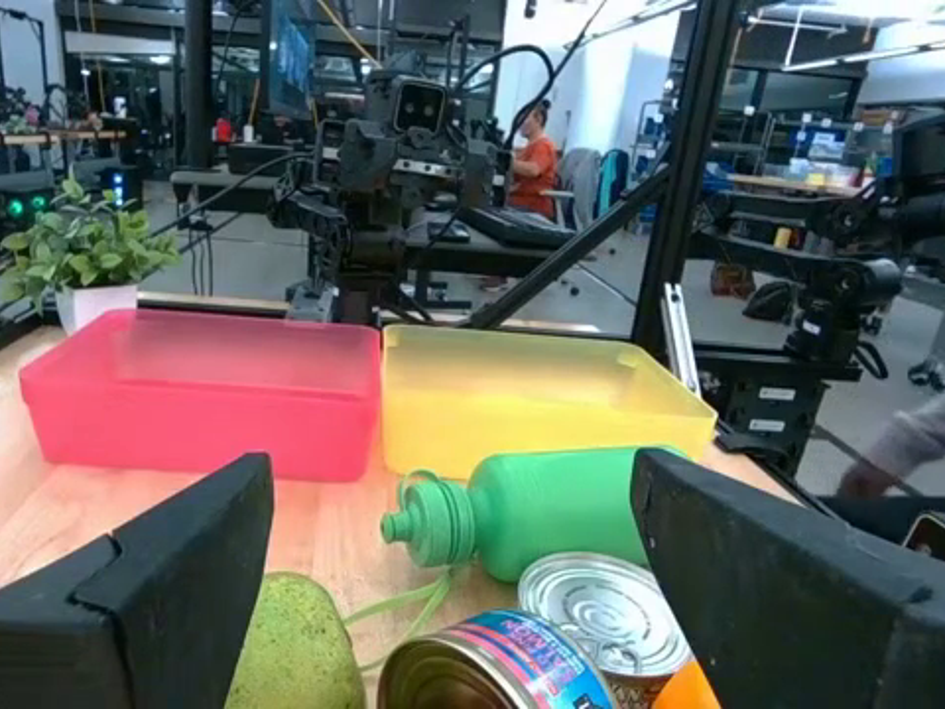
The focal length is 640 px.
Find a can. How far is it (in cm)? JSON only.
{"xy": [499, 662], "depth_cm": 20.8}
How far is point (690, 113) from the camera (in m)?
0.692
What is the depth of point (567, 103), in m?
4.087
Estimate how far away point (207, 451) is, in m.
0.458
